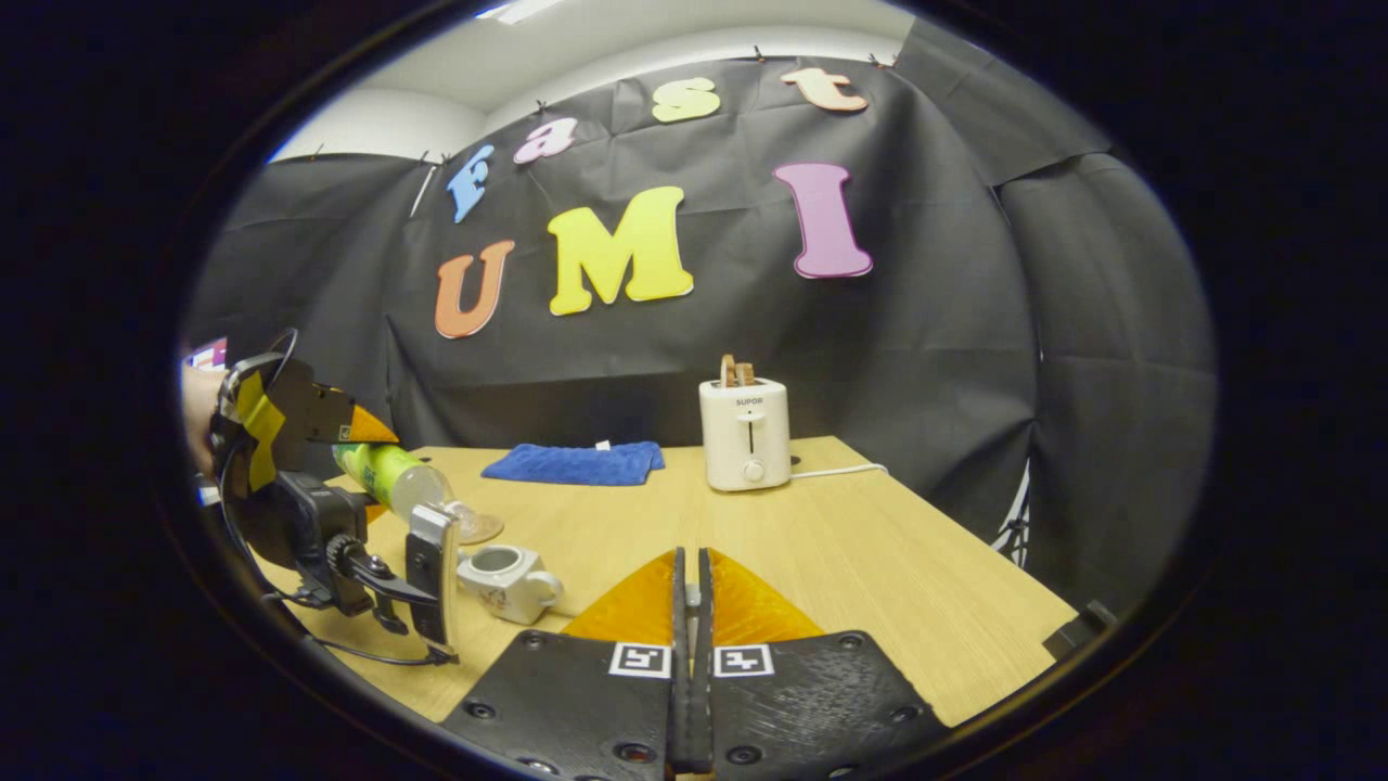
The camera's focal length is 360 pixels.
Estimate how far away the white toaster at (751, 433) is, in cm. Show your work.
Actual size ≈ 12.4 cm
Edges: (703, 437), (788, 431)
Apparent size = √((788 - 703)² + (437 - 431)²) = 85 px
Depth = focal length × actual size / apparent size = 360 × 12.4 / 85 = 52.5 cm
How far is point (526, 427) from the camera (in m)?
0.892
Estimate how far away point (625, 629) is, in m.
0.084
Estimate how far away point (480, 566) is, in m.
0.225
